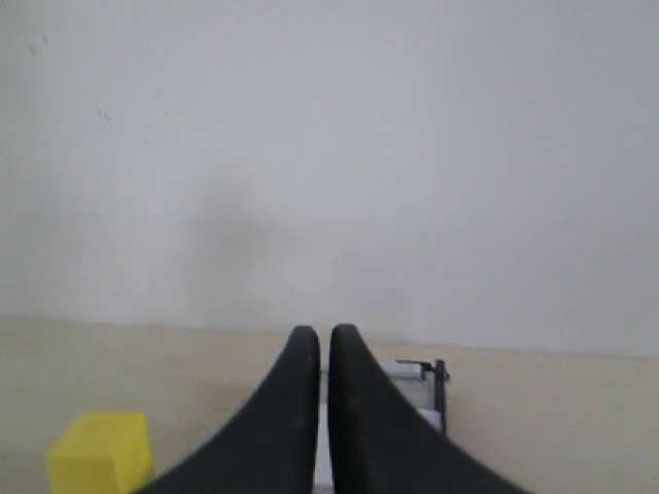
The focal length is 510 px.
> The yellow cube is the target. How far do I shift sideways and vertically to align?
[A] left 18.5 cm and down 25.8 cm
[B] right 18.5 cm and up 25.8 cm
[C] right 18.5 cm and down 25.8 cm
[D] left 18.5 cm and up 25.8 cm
A
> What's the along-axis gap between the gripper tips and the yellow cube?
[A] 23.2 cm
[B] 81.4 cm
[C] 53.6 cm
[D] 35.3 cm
A
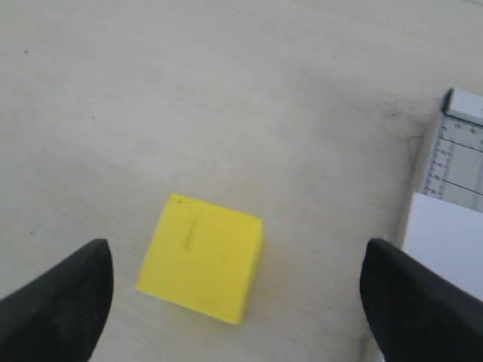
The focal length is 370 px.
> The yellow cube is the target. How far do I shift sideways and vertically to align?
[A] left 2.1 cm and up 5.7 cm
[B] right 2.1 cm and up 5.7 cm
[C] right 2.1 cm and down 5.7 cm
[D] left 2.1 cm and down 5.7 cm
D
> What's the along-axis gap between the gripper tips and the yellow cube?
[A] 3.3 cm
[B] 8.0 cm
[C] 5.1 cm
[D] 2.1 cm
B
